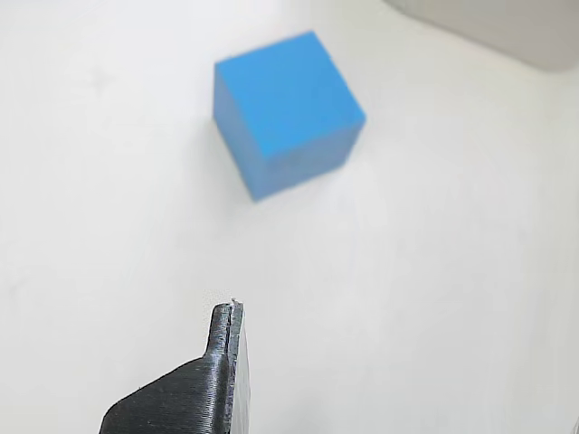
**What's the depth of the point at (381, 265) in this frame?**
10.6 inches

**Tell me the distance from the viewpoint to the point at (307, 374).**
9.8 inches

**How far into the scene is the point at (293, 357), counting from the camera?**
9.8 inches

**Of the two, the point at (409, 44) and the point at (324, 341), which one is farther back?**
the point at (409, 44)

**What is the distance between the point at (381, 265) and the point at (419, 290), measured point to point?**
0.8 inches

**what is distance between the point at (293, 357) and the point at (307, 374)**
0.4 inches

